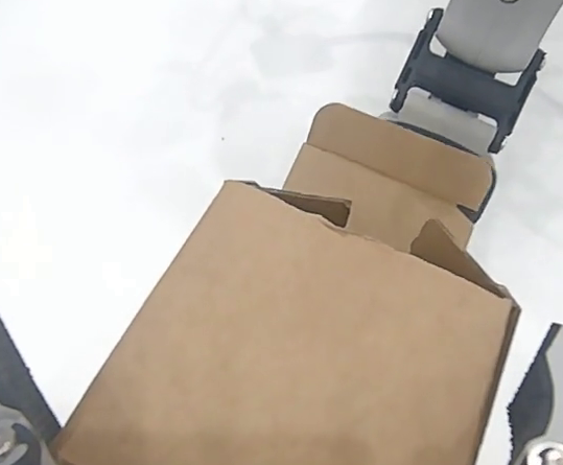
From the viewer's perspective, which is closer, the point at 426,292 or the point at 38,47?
the point at 426,292

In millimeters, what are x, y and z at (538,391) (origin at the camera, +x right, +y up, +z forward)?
(53, -32, 97)

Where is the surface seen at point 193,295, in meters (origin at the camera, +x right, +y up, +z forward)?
(-0.020, -0.014, 0.115)

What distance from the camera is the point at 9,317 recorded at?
0.620ft

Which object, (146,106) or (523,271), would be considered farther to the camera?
(146,106)

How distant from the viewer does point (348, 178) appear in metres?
0.197

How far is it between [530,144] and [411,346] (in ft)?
0.669

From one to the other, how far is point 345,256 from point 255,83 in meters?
0.175

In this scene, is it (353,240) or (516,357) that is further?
(516,357)

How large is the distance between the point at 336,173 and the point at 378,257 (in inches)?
3.13

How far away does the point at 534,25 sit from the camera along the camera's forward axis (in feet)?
0.615

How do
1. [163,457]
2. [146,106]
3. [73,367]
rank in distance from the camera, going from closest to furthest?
[163,457], [73,367], [146,106]

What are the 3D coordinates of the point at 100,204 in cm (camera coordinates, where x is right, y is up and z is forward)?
(-7.9, 1.2, 22.3)

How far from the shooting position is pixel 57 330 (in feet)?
0.615

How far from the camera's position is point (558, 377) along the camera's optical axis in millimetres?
96

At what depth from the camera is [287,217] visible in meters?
0.129

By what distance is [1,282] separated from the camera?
0.197 meters

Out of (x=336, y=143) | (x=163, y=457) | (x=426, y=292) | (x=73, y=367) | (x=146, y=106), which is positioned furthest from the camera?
(x=146, y=106)

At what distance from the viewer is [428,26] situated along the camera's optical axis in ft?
0.673

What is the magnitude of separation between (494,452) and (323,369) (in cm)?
11.2

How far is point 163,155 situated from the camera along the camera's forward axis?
241 mm

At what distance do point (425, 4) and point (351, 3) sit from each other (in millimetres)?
48

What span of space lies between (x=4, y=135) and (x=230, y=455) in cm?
20.9
